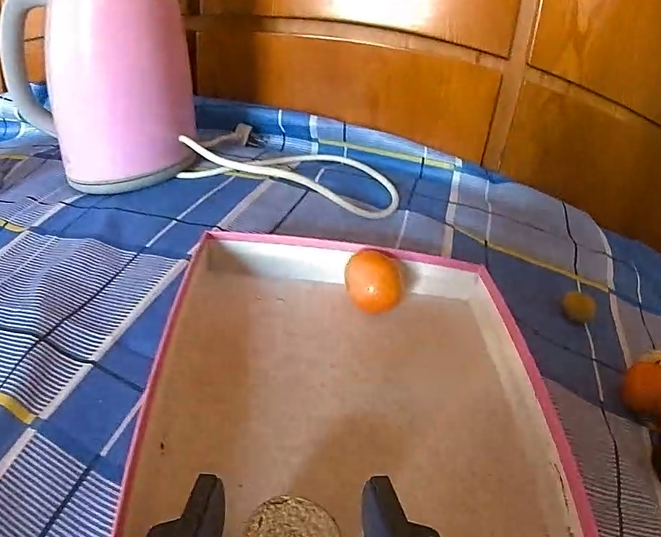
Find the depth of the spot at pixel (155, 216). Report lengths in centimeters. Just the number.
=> 35.6
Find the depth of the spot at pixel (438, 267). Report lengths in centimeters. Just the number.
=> 29.8
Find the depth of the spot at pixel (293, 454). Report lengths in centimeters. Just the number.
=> 18.6
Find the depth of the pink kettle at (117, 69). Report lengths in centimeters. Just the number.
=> 34.2
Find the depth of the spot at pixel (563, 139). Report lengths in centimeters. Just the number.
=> 47.2
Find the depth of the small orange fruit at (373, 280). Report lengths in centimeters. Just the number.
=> 26.7
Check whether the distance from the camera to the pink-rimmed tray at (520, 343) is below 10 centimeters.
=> No.
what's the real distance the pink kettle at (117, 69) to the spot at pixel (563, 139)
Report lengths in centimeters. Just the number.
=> 47.9
